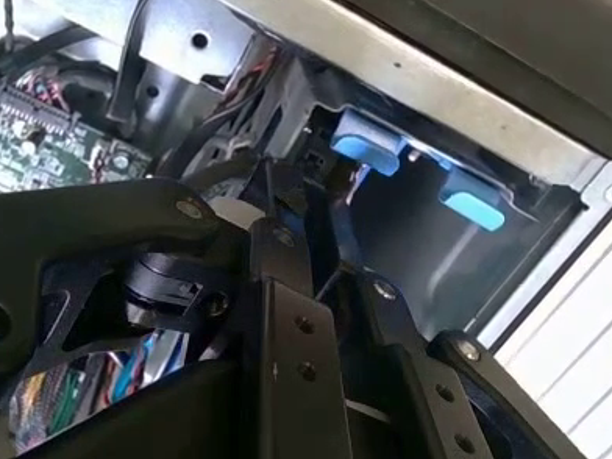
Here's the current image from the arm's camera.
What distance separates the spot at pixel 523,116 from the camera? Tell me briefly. The camera is 0.134 metres from the spot at pixel 523,116.
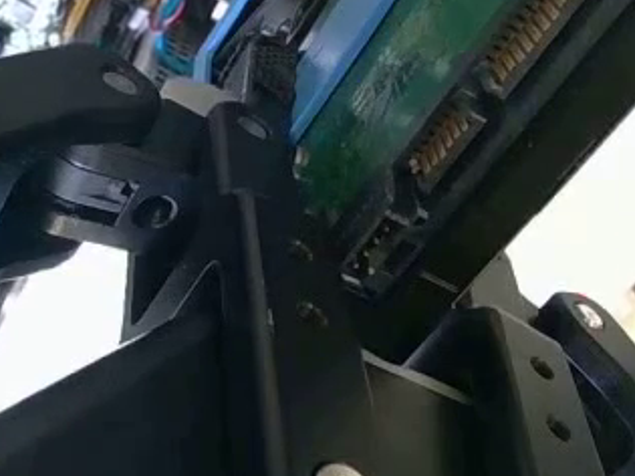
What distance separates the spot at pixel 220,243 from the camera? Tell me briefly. The camera is 0.092 metres from the spot at pixel 220,243.
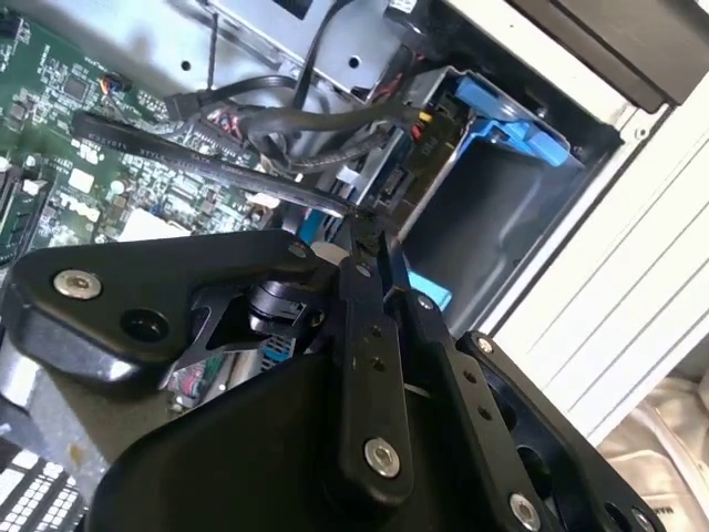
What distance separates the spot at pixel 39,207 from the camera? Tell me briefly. The camera is 0.287 metres from the spot at pixel 39,207.
